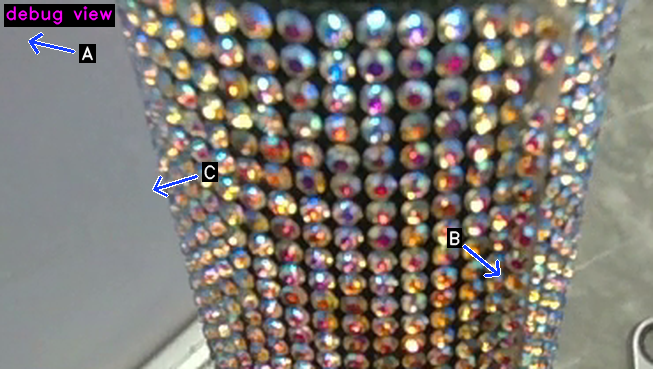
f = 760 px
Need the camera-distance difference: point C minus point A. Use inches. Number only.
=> 4.3
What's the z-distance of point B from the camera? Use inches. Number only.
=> 2.6
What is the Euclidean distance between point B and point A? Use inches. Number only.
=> 6.8
